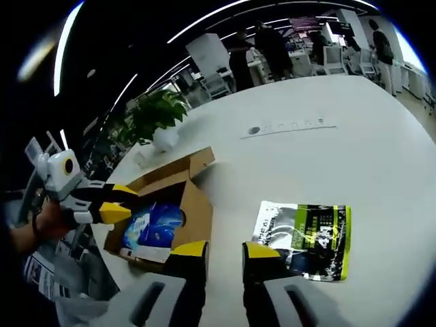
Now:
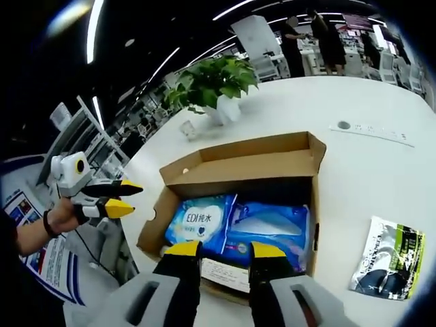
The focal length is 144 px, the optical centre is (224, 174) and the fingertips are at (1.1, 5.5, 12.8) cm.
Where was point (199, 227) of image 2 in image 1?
[140, 230]
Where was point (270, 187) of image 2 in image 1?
[169, 193]
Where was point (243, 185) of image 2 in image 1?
[157, 195]
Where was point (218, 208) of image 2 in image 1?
[148, 214]
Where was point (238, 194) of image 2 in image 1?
[156, 201]
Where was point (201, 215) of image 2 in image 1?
[141, 221]
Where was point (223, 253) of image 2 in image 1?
[149, 241]
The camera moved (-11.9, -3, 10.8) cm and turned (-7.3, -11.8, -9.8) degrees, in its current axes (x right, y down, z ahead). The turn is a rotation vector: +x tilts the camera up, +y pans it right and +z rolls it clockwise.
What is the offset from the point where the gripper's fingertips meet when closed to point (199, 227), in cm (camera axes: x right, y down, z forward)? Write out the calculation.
Match in image 1: (140, 230)
Lens distortion: too large to triangulate
Depth ≈ 24.7 cm
Right of the camera ≈ -4.5 cm
Down from the camera ≈ 9.6 cm
From the fingertips = (right, down, depth) − fingertips = (-4.5, 9.6, 24.7) − (1.1, 5.5, 12.8) = (-5.6, 4.1, 11.9) cm
If I closed now, would that point be between the fingertips? no
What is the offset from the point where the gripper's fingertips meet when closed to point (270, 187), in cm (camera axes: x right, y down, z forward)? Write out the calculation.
Match in image 1: (169, 193)
Lens distortion: too large to triangulate
Depth ≈ 19.0 cm
Right of the camera ≈ 6.3 cm
Down from the camera ≈ 1.7 cm
From the fingertips = (right, down, depth) − fingertips = (6.3, 1.7, 19.0) − (1.1, 5.5, 12.8) = (5.2, -3.8, 6.2) cm
If I closed now, would that point be between the fingertips? no
